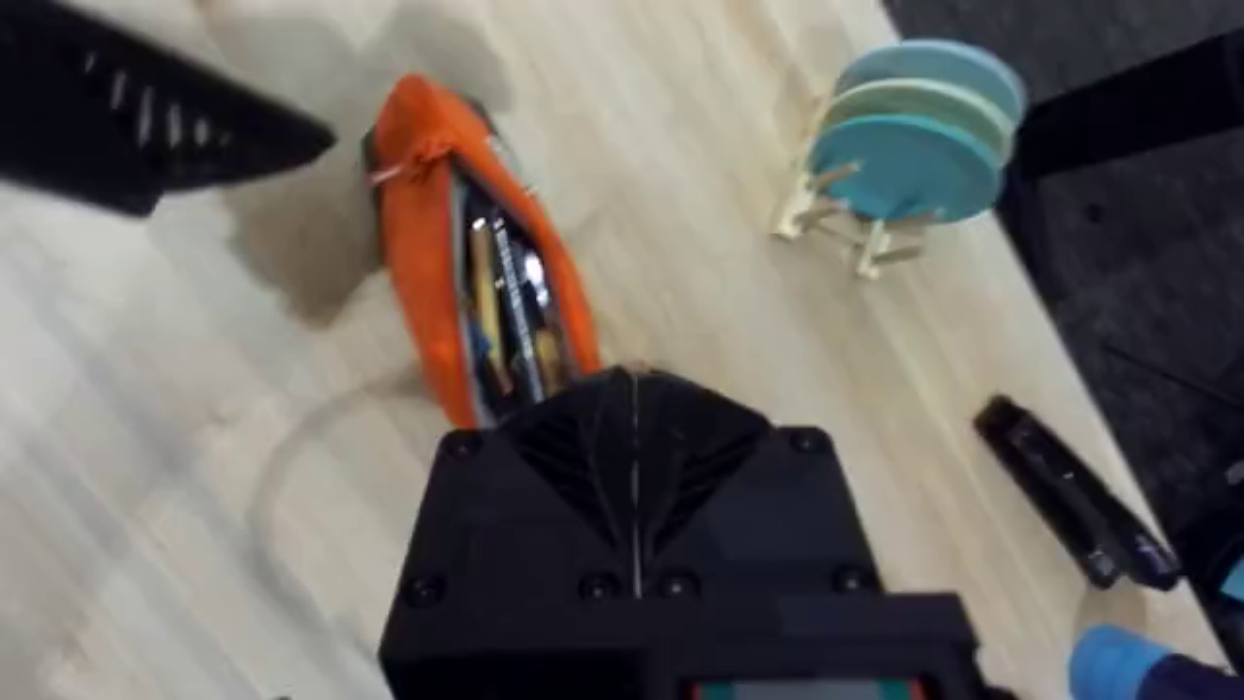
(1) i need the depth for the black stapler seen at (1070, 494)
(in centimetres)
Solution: About 52.1 centimetres.
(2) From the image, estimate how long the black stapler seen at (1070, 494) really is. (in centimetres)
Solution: About 17.4 centimetres.
